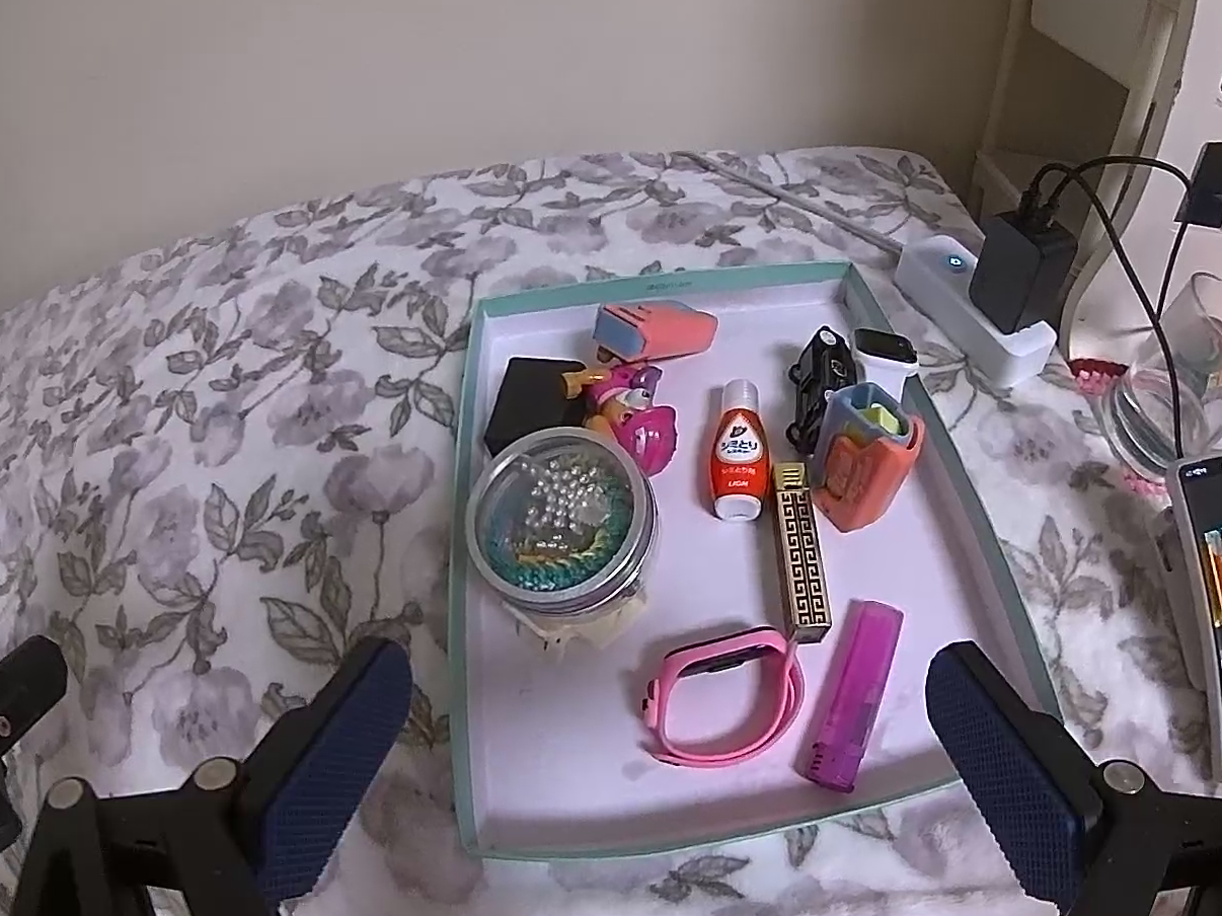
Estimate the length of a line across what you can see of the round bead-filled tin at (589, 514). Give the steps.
Real size ≈ 6.6 cm
Opposite edges: (496, 591), (642, 471)
Apparent size = √((642 - 496)² + (591 - 471)²) = 189 px
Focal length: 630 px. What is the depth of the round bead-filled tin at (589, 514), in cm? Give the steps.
Distance = focal length × real size / apparent size = 630 × 6.6 / 189 = 22.0 cm
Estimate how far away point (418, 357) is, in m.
0.37
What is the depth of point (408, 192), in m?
0.50
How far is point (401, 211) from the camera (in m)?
0.48
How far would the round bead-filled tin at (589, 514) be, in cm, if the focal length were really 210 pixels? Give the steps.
Distance = focal length × real size / apparent size = 210 × 6.6 / 189 = 7.3 cm
